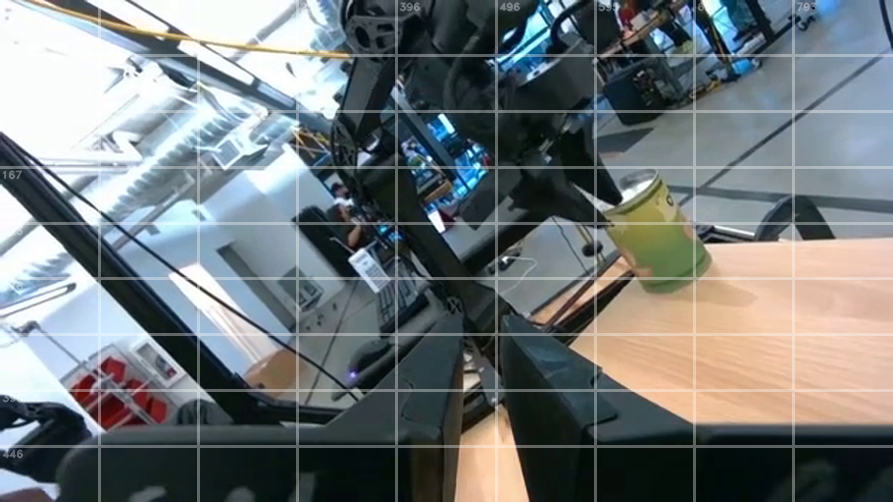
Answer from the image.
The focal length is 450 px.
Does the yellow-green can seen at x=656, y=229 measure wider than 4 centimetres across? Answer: yes
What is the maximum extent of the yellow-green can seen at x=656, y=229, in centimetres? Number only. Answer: 11.4
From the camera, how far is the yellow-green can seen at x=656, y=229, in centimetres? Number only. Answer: 40.3
